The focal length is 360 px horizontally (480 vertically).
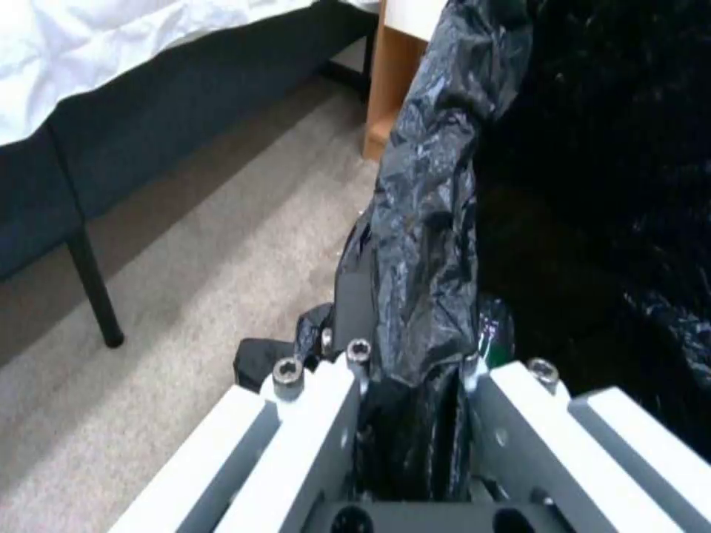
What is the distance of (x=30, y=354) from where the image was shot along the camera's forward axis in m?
0.560

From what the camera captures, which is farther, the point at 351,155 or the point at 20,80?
the point at 351,155

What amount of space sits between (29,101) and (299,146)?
28.76 inches

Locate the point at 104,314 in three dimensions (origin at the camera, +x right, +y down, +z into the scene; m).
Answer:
(-0.390, 0.059, 0.559)

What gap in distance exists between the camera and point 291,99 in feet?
3.899

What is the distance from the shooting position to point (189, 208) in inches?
31.81

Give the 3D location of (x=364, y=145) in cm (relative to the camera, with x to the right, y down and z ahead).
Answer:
(2.5, -26.4, 107.2)

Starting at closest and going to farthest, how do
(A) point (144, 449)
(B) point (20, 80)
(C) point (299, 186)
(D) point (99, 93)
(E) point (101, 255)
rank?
(B) point (20, 80), (D) point (99, 93), (A) point (144, 449), (E) point (101, 255), (C) point (299, 186)

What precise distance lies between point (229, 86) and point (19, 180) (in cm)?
32.1

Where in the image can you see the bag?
(421, 223)

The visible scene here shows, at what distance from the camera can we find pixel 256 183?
89.5 centimetres

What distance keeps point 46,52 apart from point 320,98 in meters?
0.949

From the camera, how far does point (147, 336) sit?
0.607 meters

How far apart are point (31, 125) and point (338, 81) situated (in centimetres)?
109.0

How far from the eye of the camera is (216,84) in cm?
59.0

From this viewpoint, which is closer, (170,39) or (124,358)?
(170,39)

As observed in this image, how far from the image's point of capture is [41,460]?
1.567ft

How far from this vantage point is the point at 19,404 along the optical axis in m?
0.515
